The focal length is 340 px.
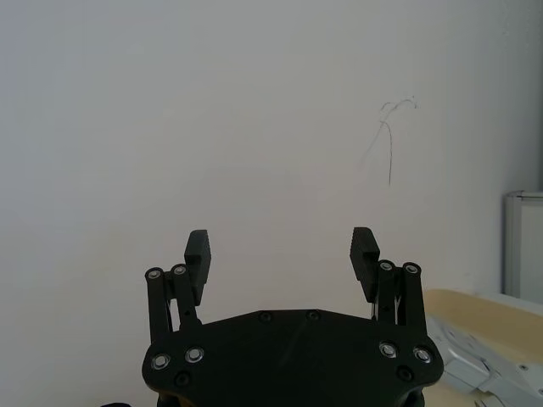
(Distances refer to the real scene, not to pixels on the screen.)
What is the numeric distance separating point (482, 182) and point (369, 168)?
42.0 cm

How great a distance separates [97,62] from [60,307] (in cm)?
22.8

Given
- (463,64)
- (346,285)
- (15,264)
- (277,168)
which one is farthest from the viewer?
(463,64)

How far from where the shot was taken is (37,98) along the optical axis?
28.5cm

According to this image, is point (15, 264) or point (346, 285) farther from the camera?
point (346, 285)

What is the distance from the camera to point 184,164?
0.365 metres

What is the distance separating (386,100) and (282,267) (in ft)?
1.071

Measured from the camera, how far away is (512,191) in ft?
2.918

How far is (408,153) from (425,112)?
0.091 metres

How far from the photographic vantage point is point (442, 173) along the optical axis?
0.678 meters

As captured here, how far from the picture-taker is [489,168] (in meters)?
0.804

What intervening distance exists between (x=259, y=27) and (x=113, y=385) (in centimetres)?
42.7

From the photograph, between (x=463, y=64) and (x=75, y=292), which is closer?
(x=75, y=292)

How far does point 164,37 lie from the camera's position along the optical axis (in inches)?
13.40

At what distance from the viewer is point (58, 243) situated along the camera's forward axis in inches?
11.78

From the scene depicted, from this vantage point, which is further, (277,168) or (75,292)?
(277,168)

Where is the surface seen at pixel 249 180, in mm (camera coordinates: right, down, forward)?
(-26, -31, 415)

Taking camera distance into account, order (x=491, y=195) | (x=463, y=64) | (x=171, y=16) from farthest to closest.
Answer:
(x=491, y=195) → (x=463, y=64) → (x=171, y=16)

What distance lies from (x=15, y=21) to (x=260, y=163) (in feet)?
0.872

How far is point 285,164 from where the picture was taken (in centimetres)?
44.5

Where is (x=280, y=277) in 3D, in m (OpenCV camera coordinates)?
(0.013, 0.100, 0.458)

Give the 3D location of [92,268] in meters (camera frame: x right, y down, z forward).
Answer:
(-0.170, 0.061, 0.316)

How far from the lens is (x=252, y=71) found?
0.403 meters
